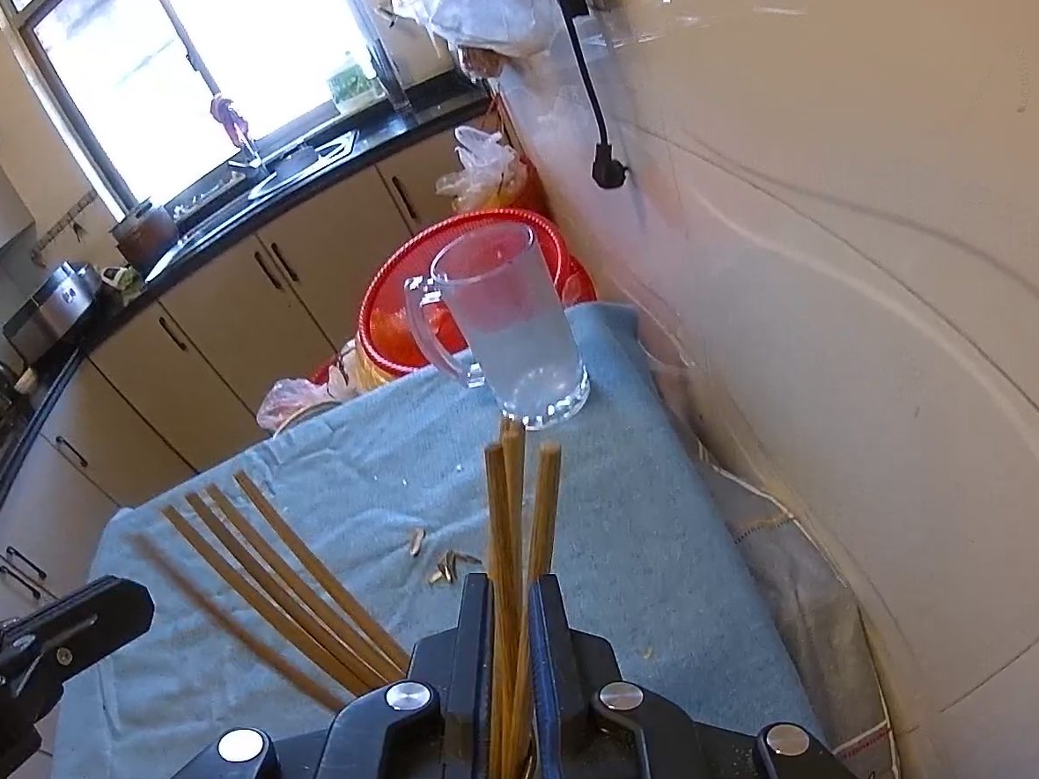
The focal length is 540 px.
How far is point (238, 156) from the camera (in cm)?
143.7
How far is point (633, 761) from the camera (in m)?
0.069
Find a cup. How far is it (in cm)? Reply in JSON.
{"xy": [490, 275], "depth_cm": 34.7}
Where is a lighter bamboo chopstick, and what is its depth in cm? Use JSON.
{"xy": [392, 649], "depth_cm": 22.4}
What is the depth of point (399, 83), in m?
1.423
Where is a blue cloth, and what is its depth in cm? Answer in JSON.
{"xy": [652, 573], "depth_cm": 32.9}
